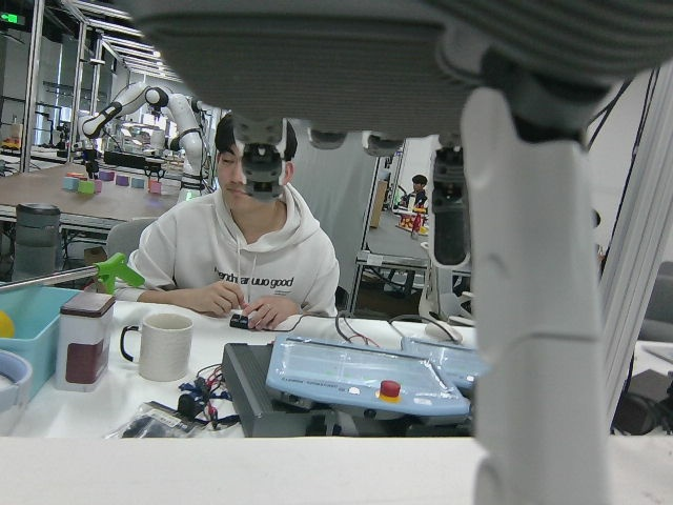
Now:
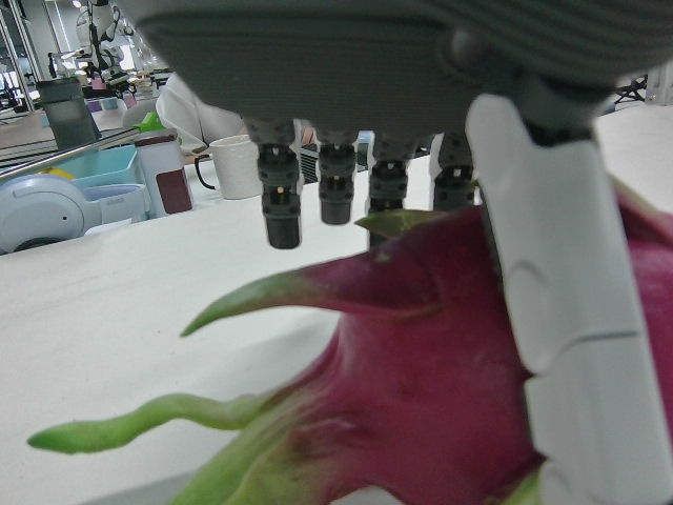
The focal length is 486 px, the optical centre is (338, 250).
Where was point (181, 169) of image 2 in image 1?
[97, 344]
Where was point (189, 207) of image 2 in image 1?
[93, 380]
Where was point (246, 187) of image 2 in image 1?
[164, 371]
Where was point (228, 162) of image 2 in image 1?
[152, 344]
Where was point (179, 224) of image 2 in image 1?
[13, 460]
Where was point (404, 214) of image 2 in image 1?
out of view
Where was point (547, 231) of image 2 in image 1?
moved
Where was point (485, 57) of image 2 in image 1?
on the gripper
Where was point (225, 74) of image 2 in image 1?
on the gripper
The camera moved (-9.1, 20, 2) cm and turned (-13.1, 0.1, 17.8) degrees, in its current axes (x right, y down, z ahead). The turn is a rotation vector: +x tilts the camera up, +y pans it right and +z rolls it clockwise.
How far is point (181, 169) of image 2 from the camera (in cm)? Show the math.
In image 1: (97, 344)
Lens distortion: small
Without the rotation = (97, 344) rotated by (13.1, -0.1, -17.8) degrees = (126, 300)
Shift in y = 300 − 169 = 131 px
Pixels from centre = 300 − 250 = 50 px
Depth = (focal length × move down − pixels from centre × move ahead) ÷ shift = (486 × 20 − 50 × 2) ÷ 131 = (9720 − 100) ÷ 131 = 9620 ÷ 131 = 73.4 cm
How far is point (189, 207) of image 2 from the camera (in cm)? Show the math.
In image 1: (93, 380)
Lens distortion: small
Without the rotation = (93, 380) rotated by (13.1, -0.1, -17.8) degrees = (136, 332)
Shift in y = 332 − 207 = 125 px
Pixels from centre = 332 − 250 = 82 px
Depth = (focal length × move down − pixels from centre × move ahead) ÷ shift = (486 × 20 − 82 × 2) ÷ 125 = (9720 − 164) ÷ 125 = 9556 ÷ 125 = 76.4 cm
